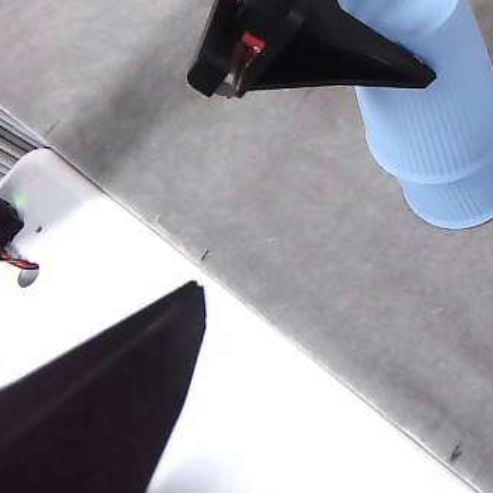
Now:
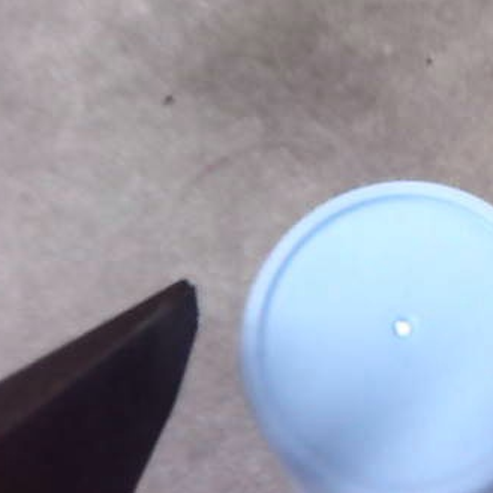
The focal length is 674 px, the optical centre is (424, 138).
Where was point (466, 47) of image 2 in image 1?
out of view
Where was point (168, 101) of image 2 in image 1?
hidden
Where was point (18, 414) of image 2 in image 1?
on the gripper
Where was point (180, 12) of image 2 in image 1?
hidden
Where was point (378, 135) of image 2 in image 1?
hidden
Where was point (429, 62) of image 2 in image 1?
out of view
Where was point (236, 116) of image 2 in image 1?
hidden
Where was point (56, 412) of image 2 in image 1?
on the gripper
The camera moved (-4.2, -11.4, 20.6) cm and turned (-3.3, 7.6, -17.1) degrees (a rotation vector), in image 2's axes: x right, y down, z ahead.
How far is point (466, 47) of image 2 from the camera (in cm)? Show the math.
In image 1: out of view, so can't triangulate
Estimated depth ≈ 32.1 cm
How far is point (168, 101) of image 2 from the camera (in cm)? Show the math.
In image 1: hidden, so can't triangulate
Estimated depth ≈ 31.4 cm
